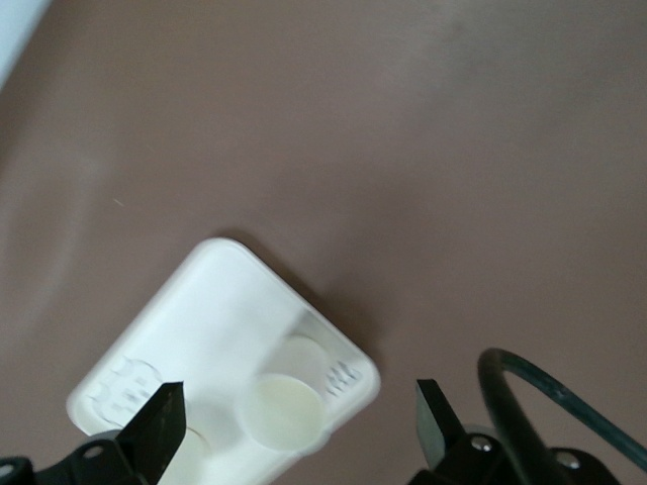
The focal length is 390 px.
[INFO] the spot at [603, 126] z distance from camera: 30 cm
[INFO] the spot at [104, 449]-the spot at [376, 59] closer to camera: The spot at [104, 449]
[INFO] the spot at [452, 74] depth estimate: 31 cm
[INFO] distance camera to the spot at [417, 126]: 32 cm
